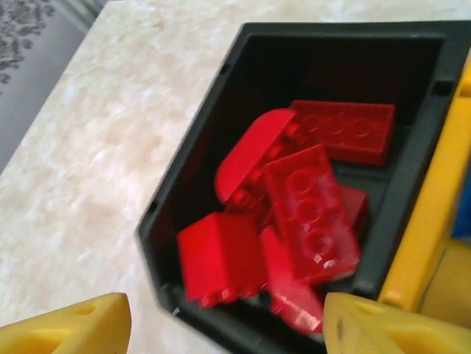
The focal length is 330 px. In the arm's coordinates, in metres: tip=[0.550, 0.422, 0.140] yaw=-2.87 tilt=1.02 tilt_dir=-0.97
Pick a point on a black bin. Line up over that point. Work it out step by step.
Black bin: at (405, 66)
Going straight down, the gripper lands at: (310, 329)
Error right in the image: about 0.071 m
Error up in the image: about 0.114 m
Image right, in the arm's axes = (cos(yaw), sin(yaw)) = (cos(-2.87), sin(-2.87)) = (-0.963, -0.268)
Image up, in the arm's axes = (-sin(yaw), cos(yaw)) = (0.268, -0.963)
Move = error right * image right + error up * image up = 0.071 * (-0.963, -0.268) + 0.114 * (0.268, -0.963) = (-0.038, -0.129) m
Target = tip + move = (0.550, 0.422) + (-0.038, -0.129) = (0.512, 0.293) m
Distance to move = sqrt((-0.038)^2 + (-0.129)^2) = 0.134 m
Lined up before the move (within 0.02 m)? 0.134 >= 0.02, so no
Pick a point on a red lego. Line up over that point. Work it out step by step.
Red lego: at (354, 132)
Going straight down, the gripper lands at: (310, 329)
Error right in the image: about 0.040 m
Error up in the image: about 0.109 m
Image right, in the arm's axes = (cos(yaw), sin(yaw)) = (cos(-2.87), sin(-2.87)) = (-0.963, -0.268)
Image up, in the arm's axes = (-sin(yaw), cos(yaw)) = (0.268, -0.963)
Move = error right * image right + error up * image up = 0.040 * (-0.963, -0.268) + 0.109 * (0.268, -0.963) = (-0.009, -0.116) m
Target = tip + move = (0.550, 0.422) + (-0.009, -0.116) = (0.541, 0.306) m
Distance to move = sqrt((-0.009)^2 + (-0.116)^2) = 0.116 m
Lined up before the move (within 0.02 m)? 0.116 >= 0.02, so no
